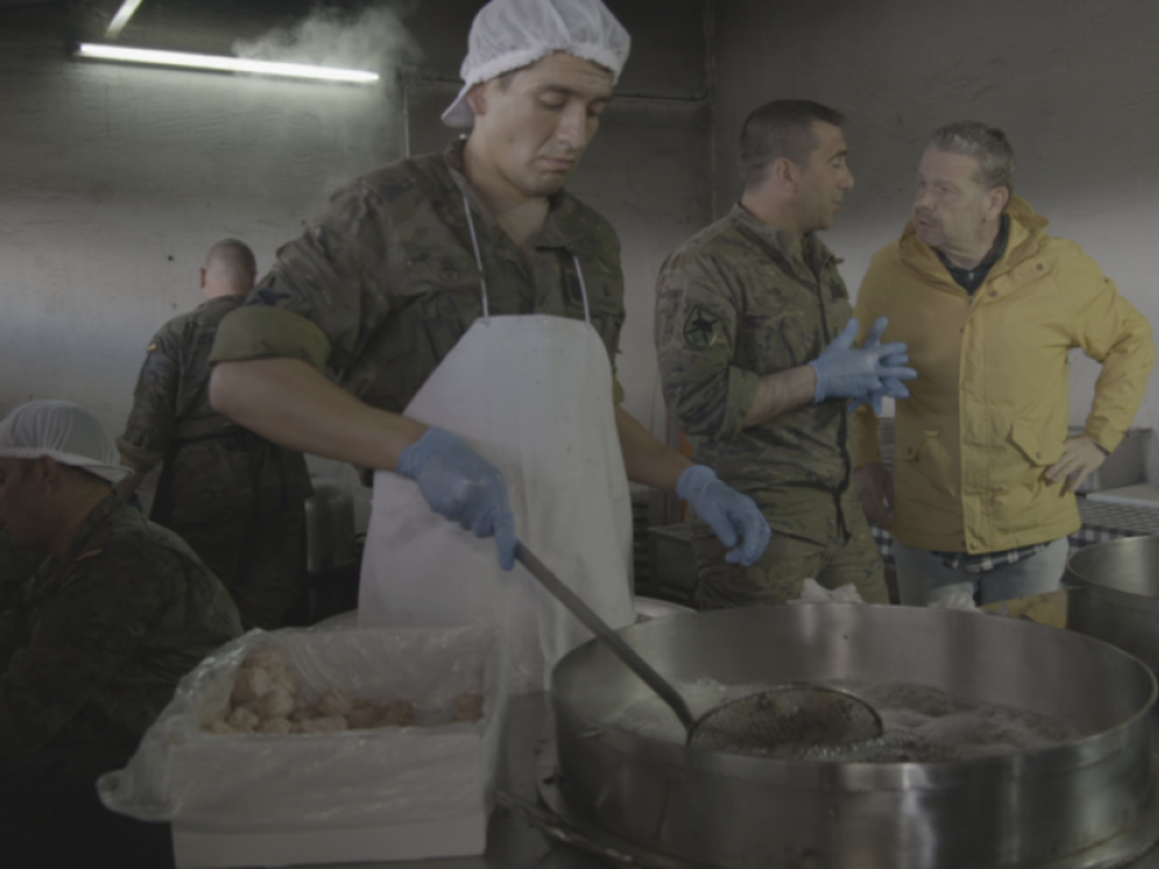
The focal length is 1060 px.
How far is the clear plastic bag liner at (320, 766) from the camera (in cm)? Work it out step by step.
Edges: (99, 779), (487, 774)
True size: about 32.1 cm
Apparent size = sqrt((487 - 99)^2 + (779 - 774)^2) = 388 px
Depth = focal length * true size / apparent size = 1060 * 32.1 / 388 = 87.7 cm
